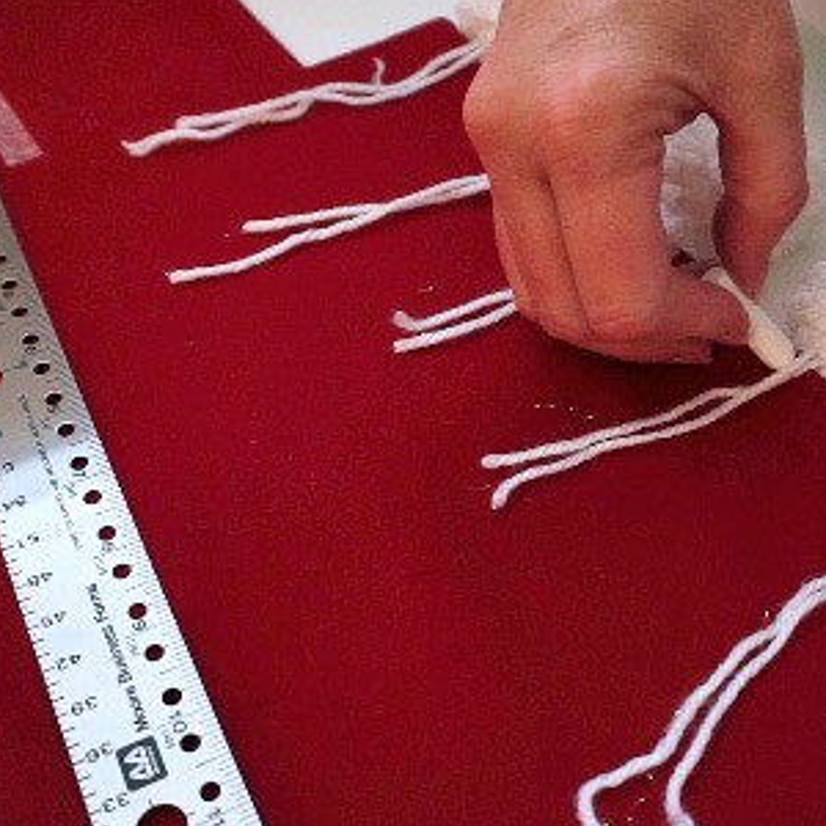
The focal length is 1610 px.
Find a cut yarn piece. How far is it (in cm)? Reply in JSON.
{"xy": [351, 92], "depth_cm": 62.3}
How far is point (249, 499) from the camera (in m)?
0.506
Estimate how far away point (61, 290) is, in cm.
56.5
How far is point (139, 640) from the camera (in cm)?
47.3
